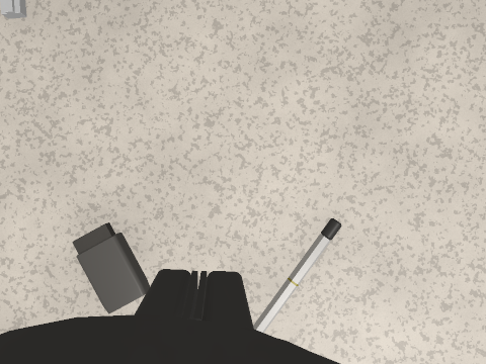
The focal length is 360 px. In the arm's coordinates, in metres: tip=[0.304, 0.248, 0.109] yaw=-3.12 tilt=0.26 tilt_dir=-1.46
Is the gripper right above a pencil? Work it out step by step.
Pencil: at (296, 275)
Going straight down, the gripper lands at: (220, 227)
Offset right in the picture ~ 0.046 m
Offset up in the picture ~ -0.026 m
Picture right, in the arm's axes = (cos(yaw), sin(yaw)) = (cos(-3.12), sin(-3.12)) = (-1.000, -0.022)
Picture up, in the arm's axes = (-sin(yaw), cos(yaw)) = (0.022, -1.000)
Move = offset right * picture right + offset up * picture up = 0.046 * (-1.000, -0.022) + (-0.026) * (0.022, -1.000) = (-0.047, 0.025) m
New position = tip + move = (0.304, 0.248) + (-0.047, 0.025) = (0.257, 0.273) m
Length of the move = sqrt((-0.047)**2 + 0.025**2) = 0.053 m
Lined up (within 0.02 m)? 0.053 >= 0.02, so no
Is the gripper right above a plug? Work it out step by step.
Plug: at (110, 267)
Going straight down, the gripper lands at: (220, 227)
Offset right in the picture ~ -0.063 m
Offset up in the picture ~ -0.024 m
Picture right, in the arm's axes = (cos(yaw), sin(yaw)) = (cos(-3.12), sin(-3.12)) = (-1.000, -0.022)
Picture up, in the arm's axes = (-sin(yaw), cos(yaw)) = (0.022, -1.000)
Move = offset right * picture right + offset up * picture up = -0.063 * (-1.000, -0.022) + (-0.024) * (0.022, -1.000) = (0.062, 0.025) m
New position = tip + move = (0.304, 0.248) + (0.062, 0.025) = (0.366, 0.273) m
Length of the move = sqrt(0.062**2 + 0.025**2) = 0.067 m
Lined up (within 0.02 m)? 0.067 >= 0.02, so no
